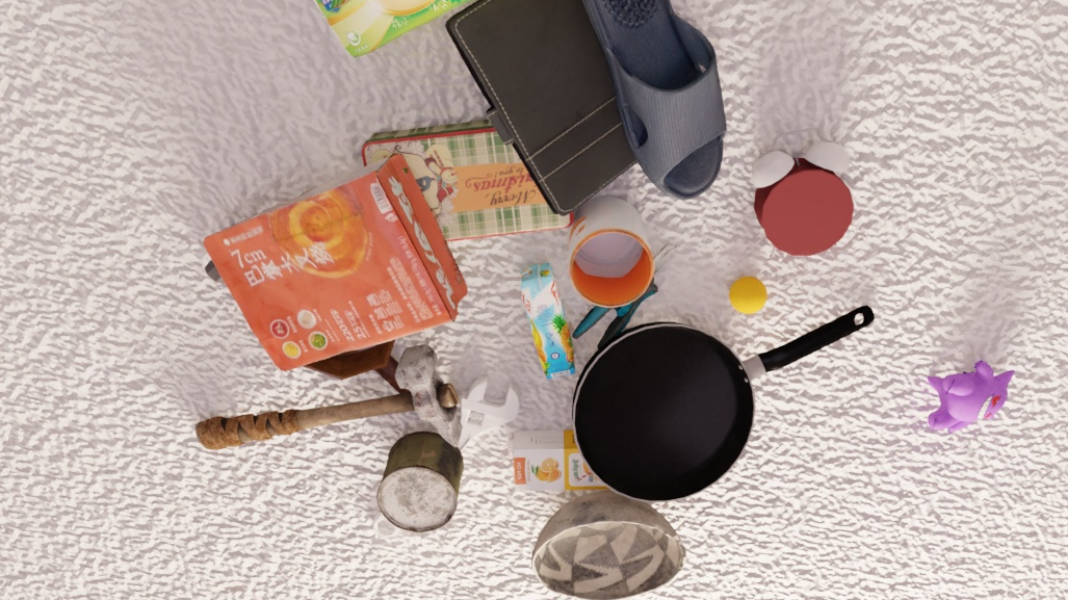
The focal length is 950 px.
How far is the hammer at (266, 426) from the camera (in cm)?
107.0
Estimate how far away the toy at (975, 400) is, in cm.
106.6
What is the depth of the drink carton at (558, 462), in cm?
111.4
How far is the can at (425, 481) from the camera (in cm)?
108.8
